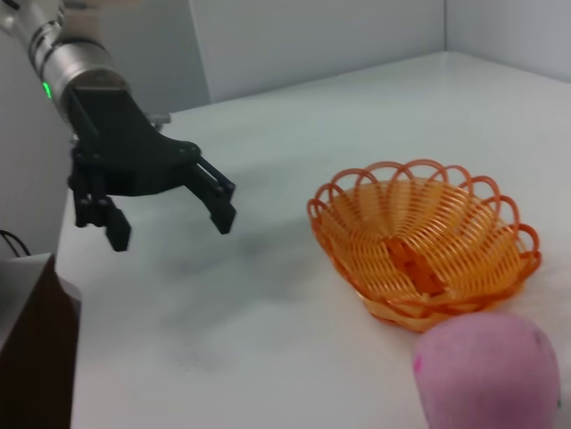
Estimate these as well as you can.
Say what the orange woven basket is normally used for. Holding fruit, bread or small items
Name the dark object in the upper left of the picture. A robot arm's gripper
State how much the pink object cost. Can't tell from the photo
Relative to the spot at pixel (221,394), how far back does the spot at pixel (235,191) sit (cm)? 22.8 cm
